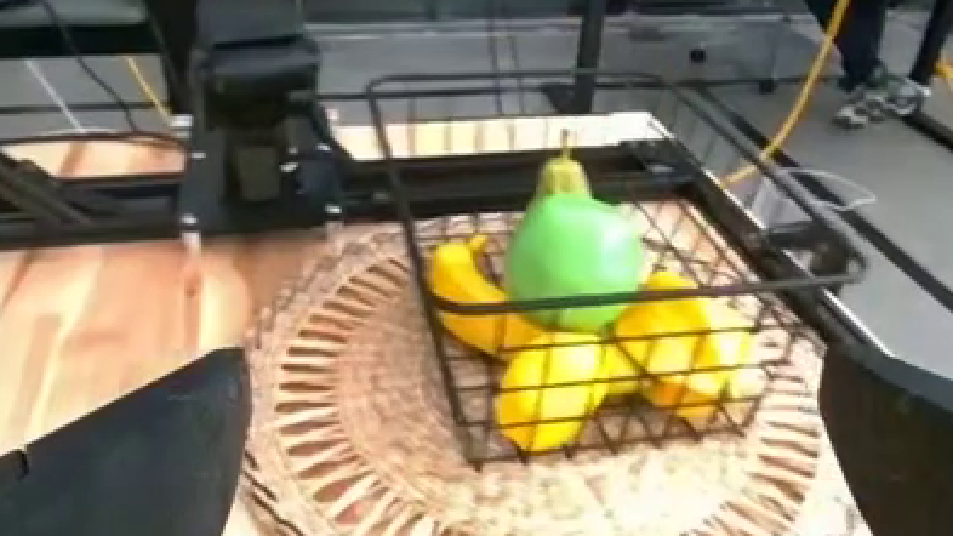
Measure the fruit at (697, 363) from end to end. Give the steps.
Real size ≈ 6.2 cm
Edge pixels: (670, 302), (717, 406)
Size in pixels = √((717 - 670)² + (406 - 302)²) = 114 px
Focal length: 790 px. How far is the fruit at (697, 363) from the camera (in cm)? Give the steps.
Distance = focal length × real size / size in pixels = 790 × 6.2 / 114 = 43.0 cm
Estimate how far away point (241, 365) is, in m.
0.10
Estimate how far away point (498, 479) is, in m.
0.41
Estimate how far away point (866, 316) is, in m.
1.96
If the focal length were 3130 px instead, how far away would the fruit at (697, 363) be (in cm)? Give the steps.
Distance = focal length × real size / size in pixels = 3130 × 6.2 / 114 = 170.2 cm
